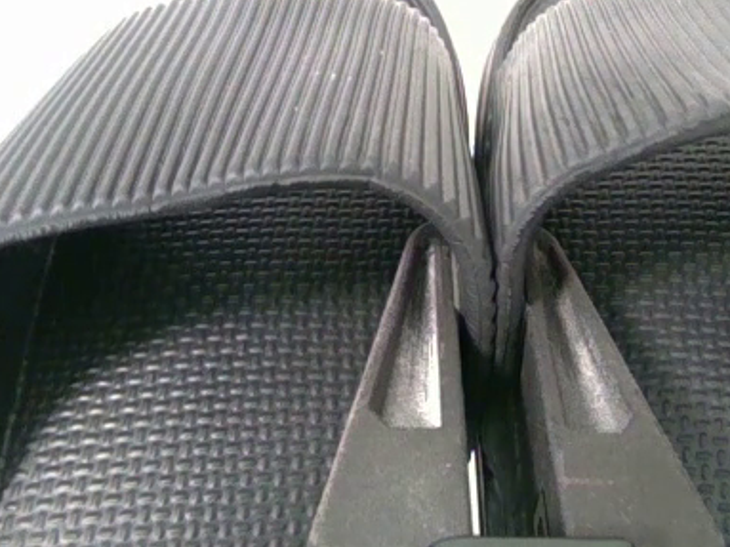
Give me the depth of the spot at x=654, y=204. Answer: 0.118m
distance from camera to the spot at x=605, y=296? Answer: 0.108m
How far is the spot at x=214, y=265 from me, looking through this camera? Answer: 0.123m
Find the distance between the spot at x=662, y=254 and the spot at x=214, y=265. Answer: 0.086m
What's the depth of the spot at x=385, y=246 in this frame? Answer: 0.119m
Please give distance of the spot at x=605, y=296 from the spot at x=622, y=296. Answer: 0.003m
